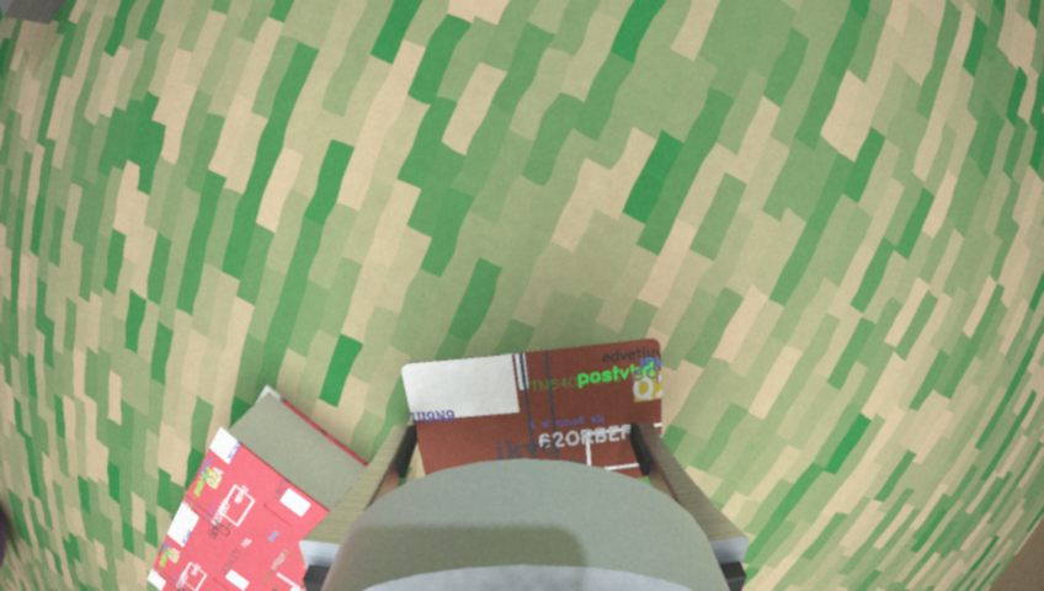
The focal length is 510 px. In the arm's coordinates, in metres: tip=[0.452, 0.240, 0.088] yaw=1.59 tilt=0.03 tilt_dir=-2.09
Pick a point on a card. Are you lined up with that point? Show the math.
Card: pixel (537, 405)
Going straight down, the gripper lands at: (523, 425)
Gap right in the picture: about 0.005 m
Gap up in the picture: about 0.007 m
Picture right, in the arm's axes = (cos(yaw), sin(yaw)) = (cos(1.59), sin(1.59)) = (-0.019, 1.000)
Picture up, in the arm's axes = (-sin(yaw), cos(yaw)) = (-1.000, -0.019)
Move = gap right * picture right + gap up * picture up = 0.005 * (-0.019, 1.000) + 0.007 * (-1.000, -0.019) = (-0.007, 0.005) m
Goal = tip + move = (0.452, 0.240) + (-0.007, 0.005) = (0.445, 0.245) m
Length of the move = sqrt((-0.007)^2 + 0.005^2) = 0.009 m
Lined up (within 0.02 m)? 0.009 < 0.02, so yes
